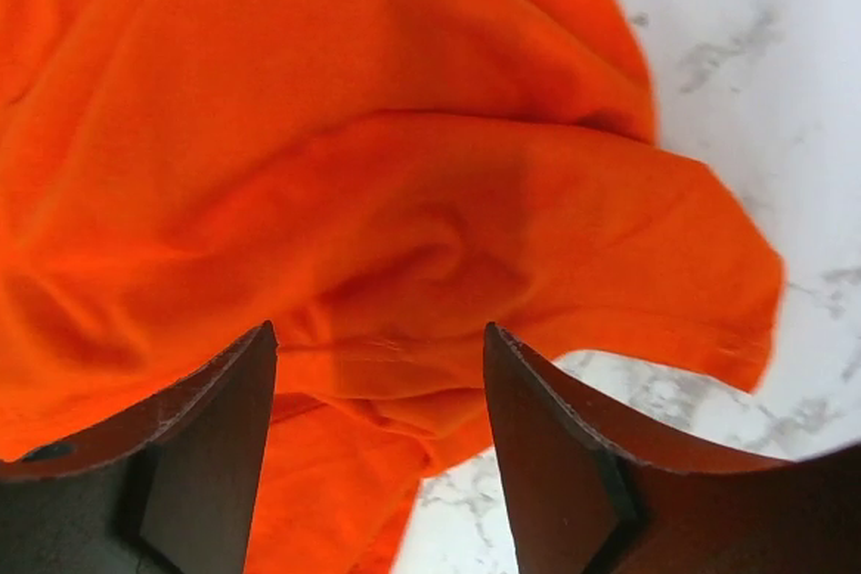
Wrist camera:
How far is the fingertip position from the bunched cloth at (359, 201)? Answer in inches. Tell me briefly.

The separation between the fingertips and the bunched cloth at (359, 201) measures 2 inches.

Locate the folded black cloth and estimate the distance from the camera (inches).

This photo doesn't show any folded black cloth.

